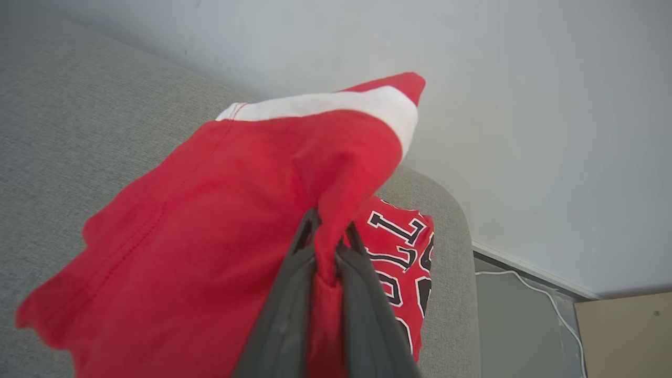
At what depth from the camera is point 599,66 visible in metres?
0.305

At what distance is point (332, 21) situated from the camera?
0.340m

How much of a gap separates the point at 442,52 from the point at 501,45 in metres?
0.070

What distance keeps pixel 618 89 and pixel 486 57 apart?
0.575 feet

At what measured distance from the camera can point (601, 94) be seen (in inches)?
12.97

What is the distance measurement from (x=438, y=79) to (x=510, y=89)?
0.101 meters

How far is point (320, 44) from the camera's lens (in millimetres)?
372

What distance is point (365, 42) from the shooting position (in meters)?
0.358

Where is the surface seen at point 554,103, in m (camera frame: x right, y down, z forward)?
(0.308, -0.118, 0.356)

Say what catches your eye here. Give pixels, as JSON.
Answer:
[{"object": "red cloth", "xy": [221, 209]}, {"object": "tan board", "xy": [625, 335]}, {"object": "white cable", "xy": [551, 299]}]

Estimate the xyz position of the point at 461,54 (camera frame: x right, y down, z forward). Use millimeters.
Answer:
(167, -176, 342)

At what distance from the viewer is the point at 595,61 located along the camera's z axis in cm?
30.2

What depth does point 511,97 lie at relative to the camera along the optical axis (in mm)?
369

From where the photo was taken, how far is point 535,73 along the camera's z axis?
334mm

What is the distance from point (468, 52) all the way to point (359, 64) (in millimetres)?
149
